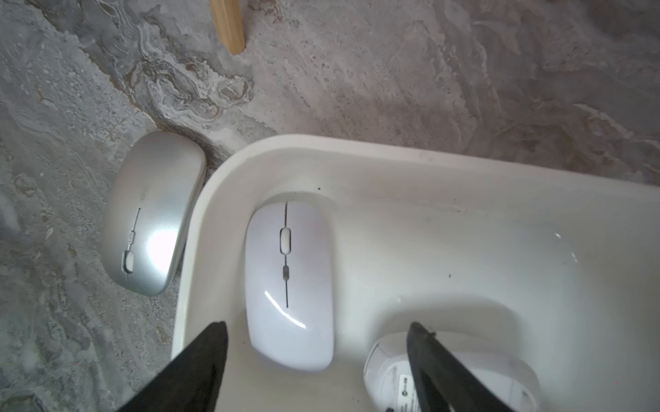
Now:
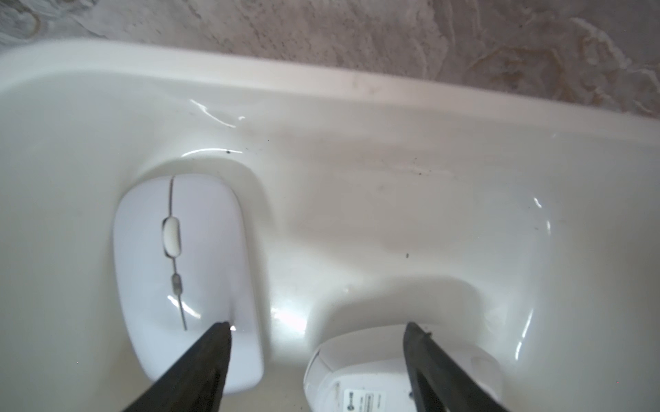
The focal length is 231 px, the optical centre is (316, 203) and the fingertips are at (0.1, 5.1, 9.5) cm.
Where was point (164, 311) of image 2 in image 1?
[273, 291]
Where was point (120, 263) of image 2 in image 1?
[249, 255]
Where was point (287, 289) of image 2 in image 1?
[354, 294]
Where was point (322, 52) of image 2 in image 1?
[386, 126]
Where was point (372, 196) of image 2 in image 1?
[421, 226]
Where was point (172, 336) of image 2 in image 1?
[276, 311]
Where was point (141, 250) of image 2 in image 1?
[264, 247]
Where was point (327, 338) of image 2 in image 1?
[383, 335]
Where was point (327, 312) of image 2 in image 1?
[382, 317]
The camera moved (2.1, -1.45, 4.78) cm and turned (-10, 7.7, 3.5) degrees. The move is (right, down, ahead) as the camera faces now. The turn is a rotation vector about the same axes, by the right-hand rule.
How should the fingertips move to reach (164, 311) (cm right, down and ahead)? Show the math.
Match in image 1: (273, 291)
Lens distortion: small
Corrected for the turn = (273, 291) rotated by (10, -7.7, -3.5) degrees = (247, 253)
Disparity in x = 247 - 164 = 83 px
Pixels from centre = 247 - 316 = -69 px
Depth = (focal length × move right - pixels from centre × move ahead) / disparity = (231 × 2.1 - (-69) × 4.78) / 83 = (485.1 - (-329.82)) / 83 = 814.92 / 83 = 9.8 cm
Right of the camera ≈ -6.5 cm
Down from the camera ≈ 4.3 cm
Offset = (right, down, depth) - fingertips = (-6.5, 4.3, 9.8) - (0.1, 5.1, 9.5) = (-6.6, -0.8, 0.3) cm
Between the fingers? no
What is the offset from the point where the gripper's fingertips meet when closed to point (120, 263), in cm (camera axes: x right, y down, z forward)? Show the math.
Match in image 1: (249, 255)
Lens distortion: small
Corrected for the turn = (249, 255) rotated by (10, -7.7, -3.5) degrees = (218, 220)
Disparity in x = 218 - 120 = 98 px
Pixels from centre = 218 - 316 = -98 px
Depth = (focal length × move right - pixels from centre × move ahead) / disparity = (231 × 2.1 - (-98) × 4.78) / 98 = (485.1 - (-468.44)) / 98 = 953.54 / 98 = 9.7 cm
Right of the camera = (x - centre x) × depth / focal length = (120 - 316) × 9.7 / 231 = -8.2 cm
Down from the camera = (y - centre y) × depth / focal length = (263 - 203) × 9.7 / 231 = 2.5 cm
Offset = (right, down, depth) - fingertips = (-8.2, 2.5, 9.7) - (0.1, 5.1, 9.5) = (-8.3, -2.6, 0.2) cm
Between the fingers? no
